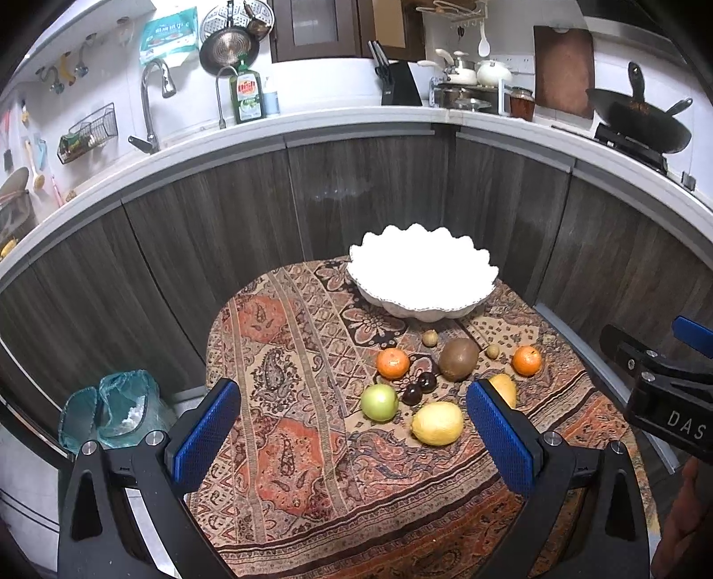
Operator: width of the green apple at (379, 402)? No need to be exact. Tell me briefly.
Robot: Measured across, the green apple at (379, 402) comes to 47 millimetres.
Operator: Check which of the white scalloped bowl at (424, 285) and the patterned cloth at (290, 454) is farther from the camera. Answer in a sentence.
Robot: Comparing the white scalloped bowl at (424, 285) with the patterned cloth at (290, 454), the object at greater depth is the white scalloped bowl.
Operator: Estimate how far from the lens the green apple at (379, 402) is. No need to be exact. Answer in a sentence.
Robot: From where the picture was taken, the green apple at (379, 402) is about 314 millimetres away.
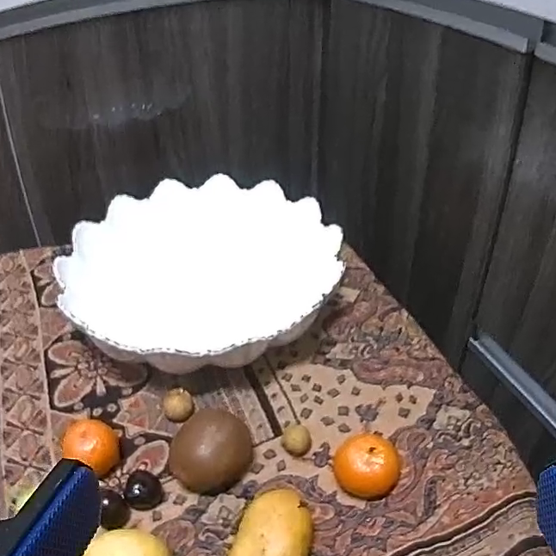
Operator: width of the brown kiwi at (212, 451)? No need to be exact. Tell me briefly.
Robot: Measured across, the brown kiwi at (212, 451) comes to 58 millimetres.
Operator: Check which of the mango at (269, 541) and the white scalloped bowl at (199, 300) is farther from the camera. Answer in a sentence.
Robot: Comparing the mango at (269, 541) with the white scalloped bowl at (199, 300), the object at greater depth is the white scalloped bowl.
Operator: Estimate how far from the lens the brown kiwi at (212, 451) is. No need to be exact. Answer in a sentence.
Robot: From where the picture was taken, the brown kiwi at (212, 451) is about 358 millimetres away.
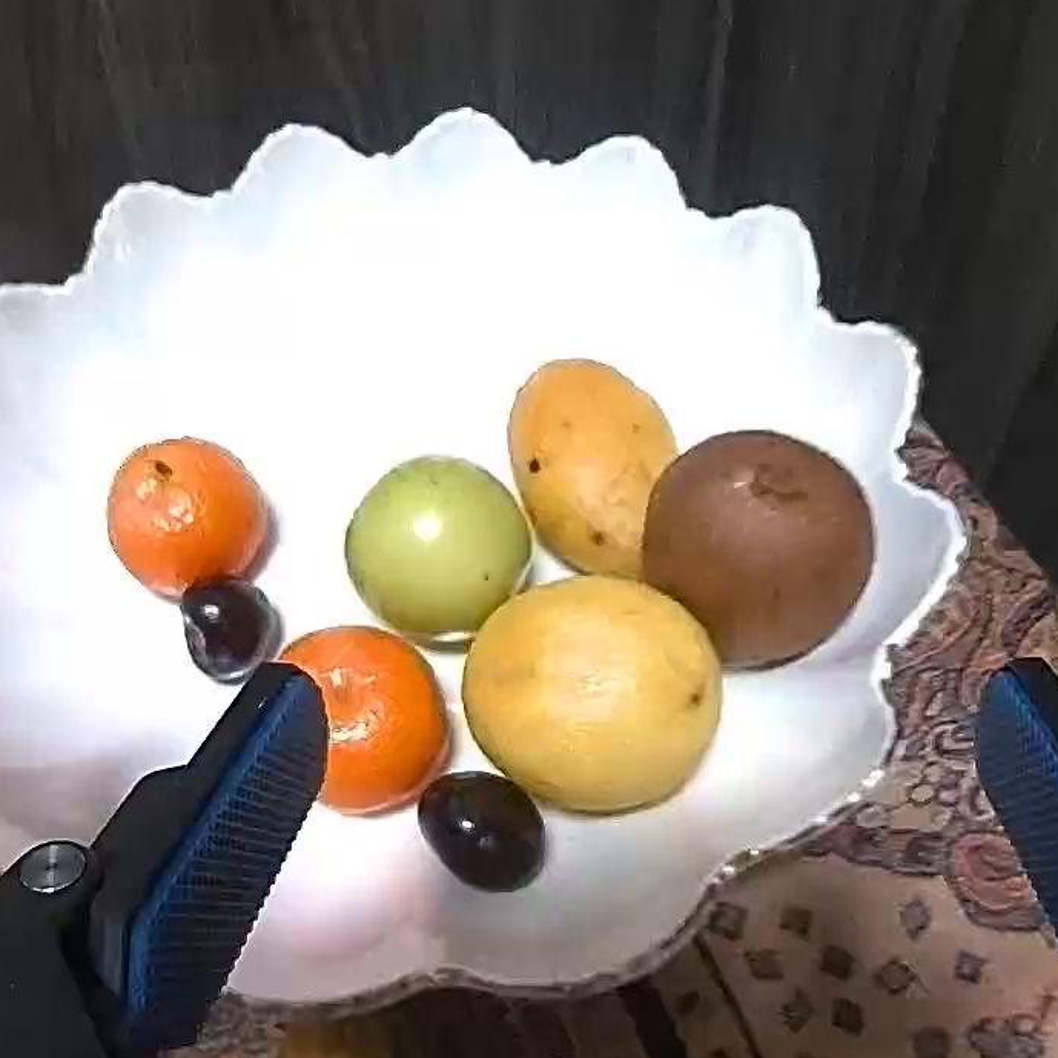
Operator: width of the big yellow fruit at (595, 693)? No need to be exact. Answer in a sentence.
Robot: Measured across, the big yellow fruit at (595, 693) comes to 58 millimetres.
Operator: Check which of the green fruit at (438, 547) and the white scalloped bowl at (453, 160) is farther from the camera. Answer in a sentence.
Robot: Comparing the green fruit at (438, 547) with the white scalloped bowl at (453, 160), the object at greater depth is the white scalloped bowl.
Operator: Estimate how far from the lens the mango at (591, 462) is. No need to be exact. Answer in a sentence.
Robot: From where the picture was taken, the mango at (591, 462) is about 257 millimetres away.
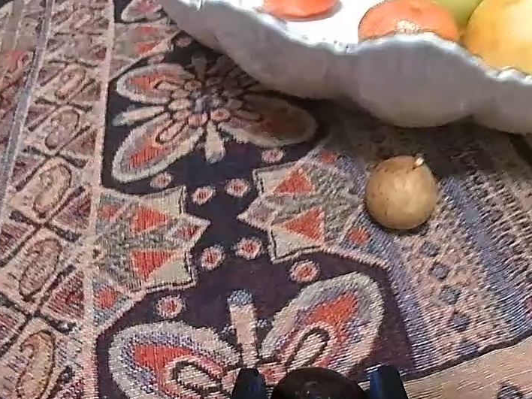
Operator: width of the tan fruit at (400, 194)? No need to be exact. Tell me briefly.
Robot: Measured across, the tan fruit at (400, 194) comes to 26 millimetres.
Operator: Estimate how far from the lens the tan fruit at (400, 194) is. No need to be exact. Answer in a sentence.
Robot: From where the picture was taken, the tan fruit at (400, 194) is about 151 millimetres away.
